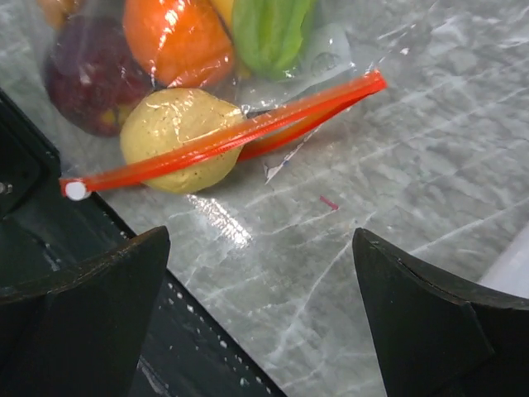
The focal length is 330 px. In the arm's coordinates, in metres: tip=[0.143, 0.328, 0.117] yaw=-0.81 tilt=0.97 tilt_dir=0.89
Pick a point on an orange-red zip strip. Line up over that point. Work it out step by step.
Orange-red zip strip: at (223, 141)
Where the gripper would land: (289, 231)
Gap right in the image ≈ -0.033 m
Gap up in the image ≈ 0.058 m
Image right, in the arm's axes = (cos(yaw), sin(yaw)) = (cos(-0.81), sin(-0.81)) = (0.689, -0.724)
Image up, in the arm's axes = (-sin(yaw), cos(yaw)) = (0.724, 0.689)
Move = gap right × image right + gap up × image up = -0.033 × (0.689, -0.724) + 0.058 × (0.724, 0.689) = (0.019, 0.064) m
Target = tip + move = (0.143, 0.328) + (0.019, 0.064) = (0.162, 0.392) m
Length of the move = √(0.019² + 0.064²) = 0.067 m
Lined up already (within 0.02 m)? 0.067 ≥ 0.02, so no
